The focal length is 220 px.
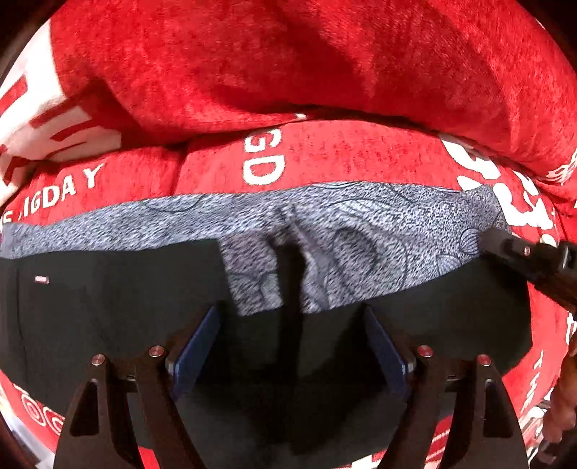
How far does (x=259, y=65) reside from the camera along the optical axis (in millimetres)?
119

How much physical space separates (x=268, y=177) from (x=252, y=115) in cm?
6.1

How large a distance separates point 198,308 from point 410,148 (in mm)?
212

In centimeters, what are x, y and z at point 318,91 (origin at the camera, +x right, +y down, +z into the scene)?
(2.2, -12.0, 14.5)

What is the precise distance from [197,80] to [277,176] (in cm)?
10.2

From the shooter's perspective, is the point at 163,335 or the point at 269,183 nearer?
the point at 163,335

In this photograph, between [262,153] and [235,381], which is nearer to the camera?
[235,381]

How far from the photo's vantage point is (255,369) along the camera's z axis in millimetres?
108

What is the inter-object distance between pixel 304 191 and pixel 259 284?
6.5 centimetres

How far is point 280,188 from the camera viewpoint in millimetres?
159

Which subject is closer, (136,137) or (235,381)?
(235,381)

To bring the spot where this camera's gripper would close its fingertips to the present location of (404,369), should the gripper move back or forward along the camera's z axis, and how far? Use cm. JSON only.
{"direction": "back", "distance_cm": 6.7}

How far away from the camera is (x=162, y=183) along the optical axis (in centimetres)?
17.3

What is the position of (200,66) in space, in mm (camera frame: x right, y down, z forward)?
(-65, -128, 115)

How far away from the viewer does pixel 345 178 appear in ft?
0.52

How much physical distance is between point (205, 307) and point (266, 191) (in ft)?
0.30

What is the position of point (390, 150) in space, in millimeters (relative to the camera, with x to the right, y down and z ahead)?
(86, -80, 168)

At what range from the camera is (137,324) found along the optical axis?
0.11 m

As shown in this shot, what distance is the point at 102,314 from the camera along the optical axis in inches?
4.47

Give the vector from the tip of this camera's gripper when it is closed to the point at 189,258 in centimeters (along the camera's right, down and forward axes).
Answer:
(-6.2, -2.6, 0.0)

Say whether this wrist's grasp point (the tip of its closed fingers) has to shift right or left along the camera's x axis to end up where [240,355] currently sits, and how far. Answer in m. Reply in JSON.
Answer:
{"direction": "left", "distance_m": 0.027}

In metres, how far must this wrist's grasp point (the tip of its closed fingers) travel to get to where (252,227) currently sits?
0.05

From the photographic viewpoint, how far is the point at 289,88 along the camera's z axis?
0.14 meters

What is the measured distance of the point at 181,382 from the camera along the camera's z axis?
0.208 feet

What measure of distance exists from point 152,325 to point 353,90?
0.22 meters
